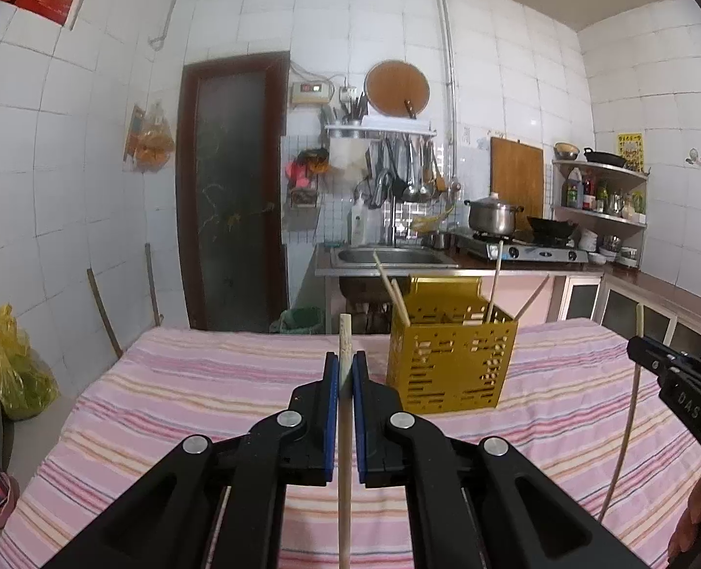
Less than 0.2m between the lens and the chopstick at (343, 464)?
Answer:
yes
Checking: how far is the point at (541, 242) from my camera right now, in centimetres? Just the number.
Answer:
138.0
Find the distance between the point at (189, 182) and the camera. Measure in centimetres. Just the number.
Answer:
147.4
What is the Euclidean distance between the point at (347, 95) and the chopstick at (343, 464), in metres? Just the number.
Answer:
1.682
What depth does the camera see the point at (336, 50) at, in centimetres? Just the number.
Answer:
132.0
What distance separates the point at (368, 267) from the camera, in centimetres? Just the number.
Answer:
110.8
